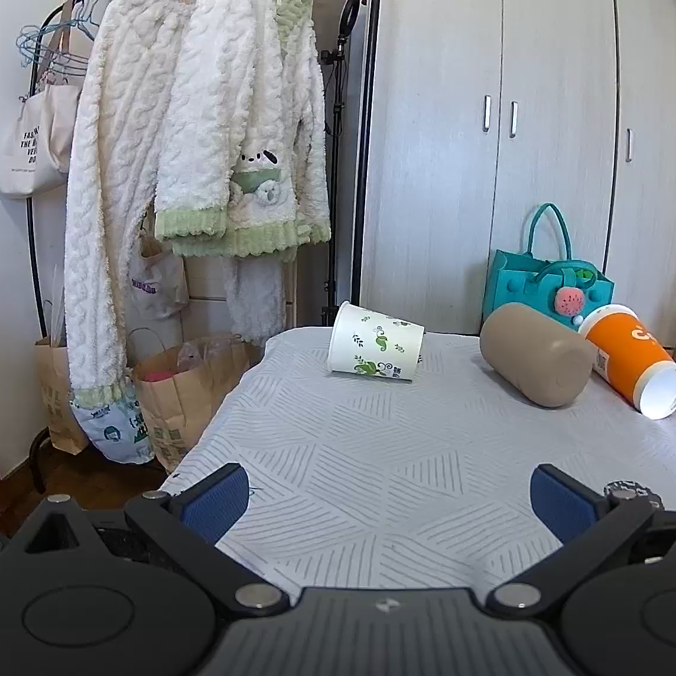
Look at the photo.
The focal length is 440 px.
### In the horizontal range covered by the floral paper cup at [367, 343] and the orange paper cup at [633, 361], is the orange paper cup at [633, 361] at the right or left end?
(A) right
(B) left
A

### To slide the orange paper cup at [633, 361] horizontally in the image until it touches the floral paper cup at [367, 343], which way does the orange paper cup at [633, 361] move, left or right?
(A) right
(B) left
B

